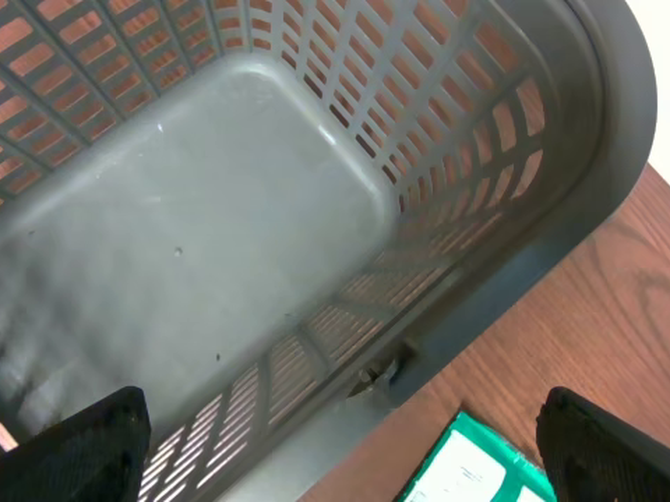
1. Work out how far the surface at x=547, y=389 is from the camera's viewpoint. I need it in cm. Number only.
43.4
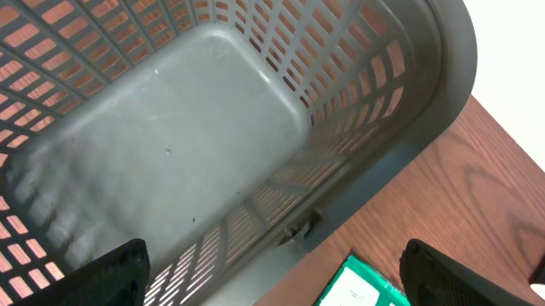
2. Work out how far the surface at x=222, y=124 is from the camera's viewpoint. I need it in cm. Number only.
41.9
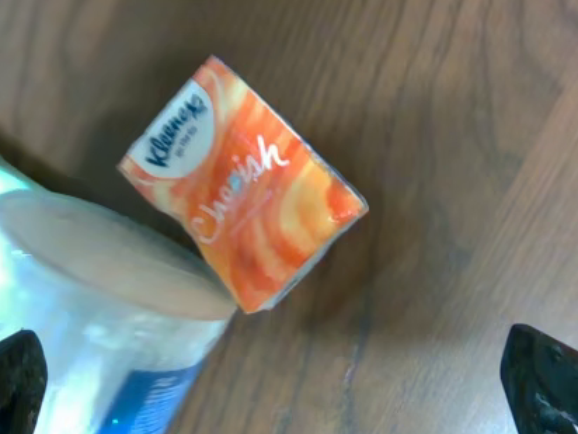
3. Work out how far the surface at x=319, y=180 is from the camera's viewpoint. I need it in cm. Number only.
14.0
